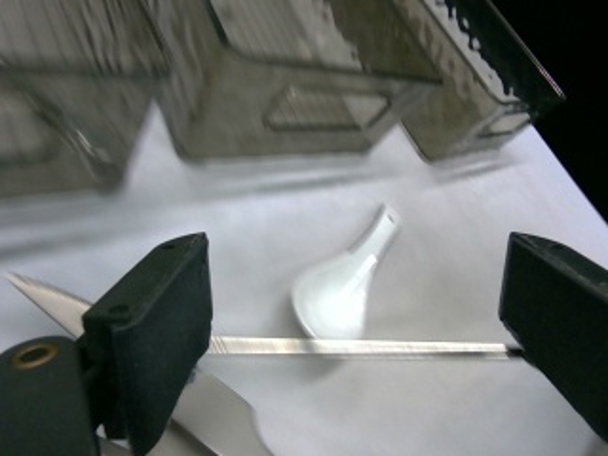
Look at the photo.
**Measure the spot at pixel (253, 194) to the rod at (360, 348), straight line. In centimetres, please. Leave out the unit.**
10.3

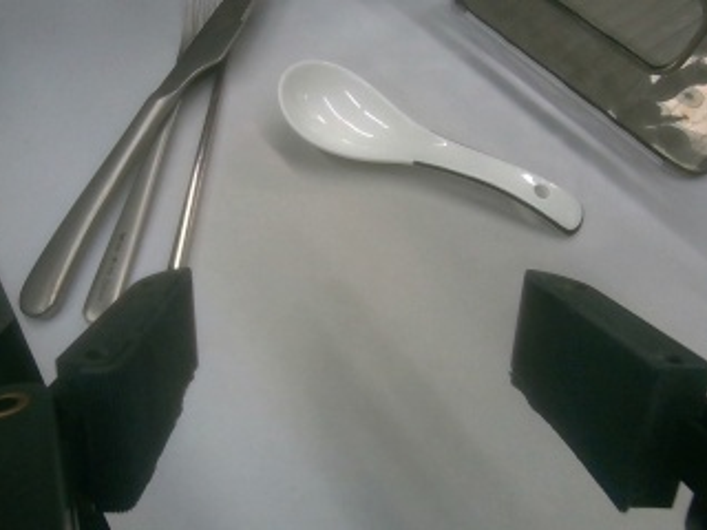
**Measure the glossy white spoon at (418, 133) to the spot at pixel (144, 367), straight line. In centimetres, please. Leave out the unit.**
16.3

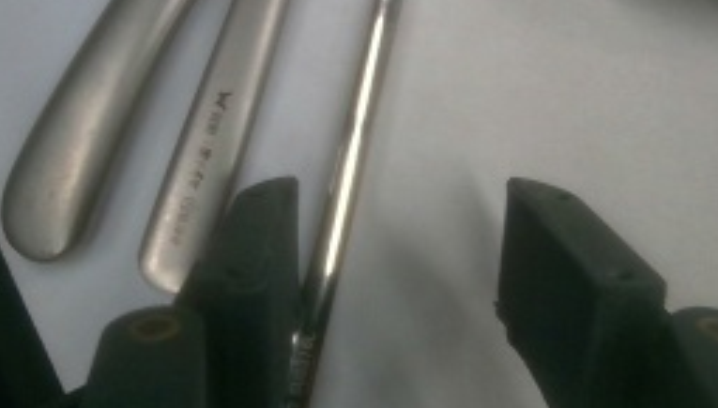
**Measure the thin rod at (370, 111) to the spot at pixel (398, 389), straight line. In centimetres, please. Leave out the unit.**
5.3

